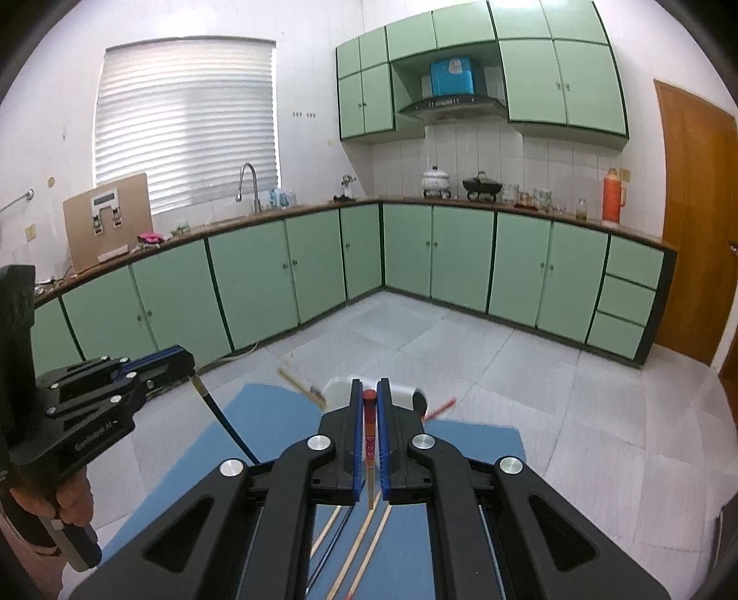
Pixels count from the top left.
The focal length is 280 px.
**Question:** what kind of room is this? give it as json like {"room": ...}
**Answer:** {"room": "kitchen"}

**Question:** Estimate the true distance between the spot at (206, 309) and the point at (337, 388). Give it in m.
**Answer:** 1.26 m

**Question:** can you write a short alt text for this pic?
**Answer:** a gripper holds a thin reddish stick over a blue surface in a kitchen with green cabinets.

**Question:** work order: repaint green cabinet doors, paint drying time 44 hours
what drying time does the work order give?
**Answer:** the work order gives a drying time of 44 hours.

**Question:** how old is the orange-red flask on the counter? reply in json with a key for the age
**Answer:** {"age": "can't tell from the photo"}

